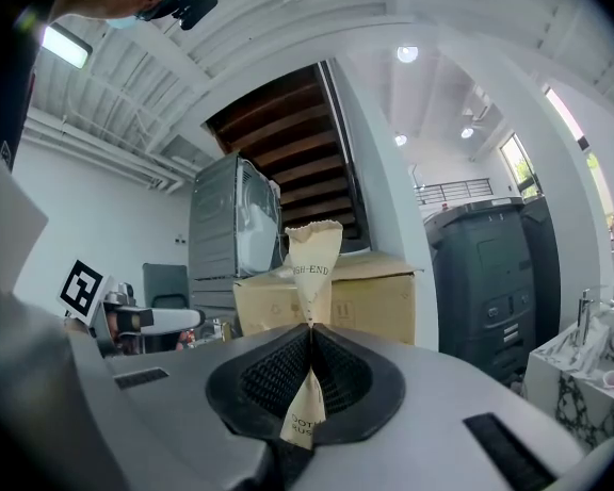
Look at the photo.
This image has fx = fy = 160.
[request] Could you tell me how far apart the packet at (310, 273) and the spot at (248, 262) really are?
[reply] 84.0 centimetres
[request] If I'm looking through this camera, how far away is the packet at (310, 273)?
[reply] 11.3 centimetres
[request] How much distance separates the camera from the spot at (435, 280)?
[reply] 65.2 centimetres
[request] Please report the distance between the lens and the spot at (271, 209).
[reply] 123.4 centimetres
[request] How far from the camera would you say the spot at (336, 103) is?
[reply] 126.7 centimetres
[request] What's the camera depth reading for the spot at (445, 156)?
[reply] 328.7 centimetres
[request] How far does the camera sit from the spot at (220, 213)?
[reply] 92.6 centimetres
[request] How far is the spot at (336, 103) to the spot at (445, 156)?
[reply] 430.2 centimetres
